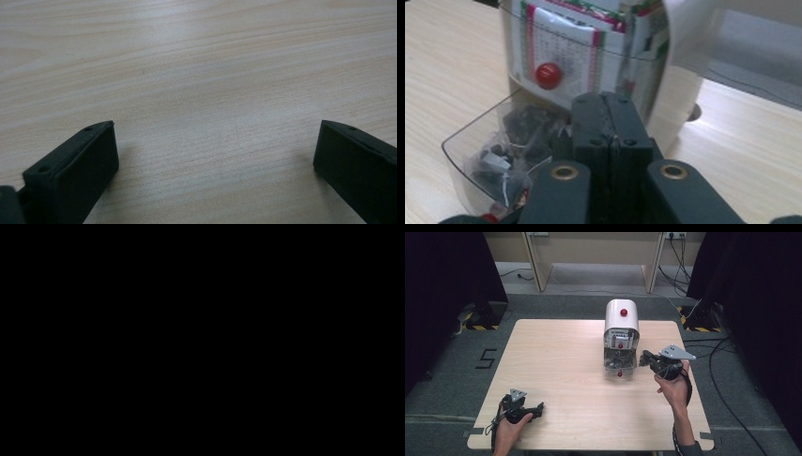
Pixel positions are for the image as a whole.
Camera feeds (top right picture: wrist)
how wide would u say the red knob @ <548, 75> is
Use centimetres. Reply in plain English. A gripper closing on the red knob @ <548, 75> needs an opening of about 1.7 centimetres.
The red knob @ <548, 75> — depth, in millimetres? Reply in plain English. The depth of the red knob @ <548, 75> is 202 millimetres.
